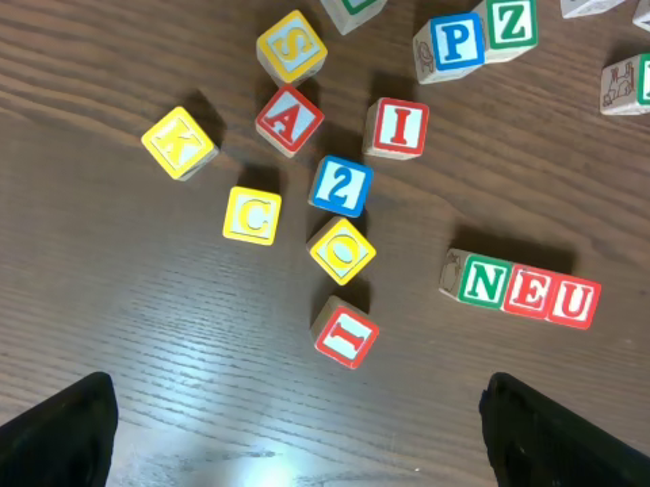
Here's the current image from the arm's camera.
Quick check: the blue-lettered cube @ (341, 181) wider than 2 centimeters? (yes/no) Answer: yes
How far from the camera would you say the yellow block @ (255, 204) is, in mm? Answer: 251 millimeters
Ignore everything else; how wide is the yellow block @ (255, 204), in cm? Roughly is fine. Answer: 3 centimeters
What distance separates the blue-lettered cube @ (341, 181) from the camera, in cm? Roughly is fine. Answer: 25 centimeters
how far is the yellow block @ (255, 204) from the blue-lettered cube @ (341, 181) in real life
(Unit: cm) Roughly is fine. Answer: 5 centimeters
